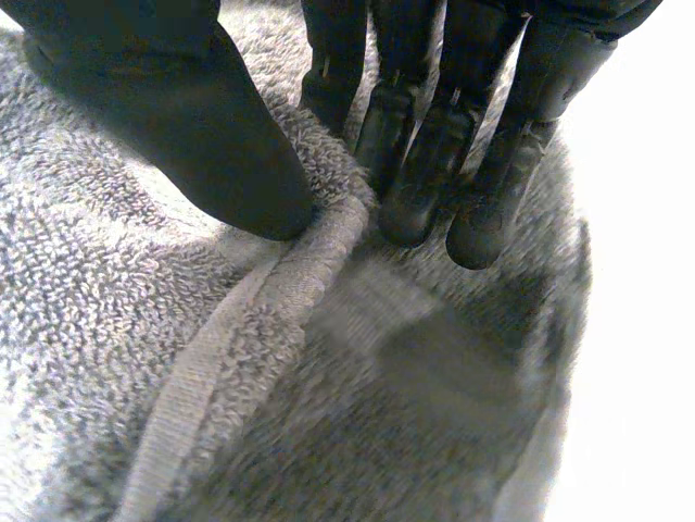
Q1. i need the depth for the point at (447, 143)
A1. 13.3cm

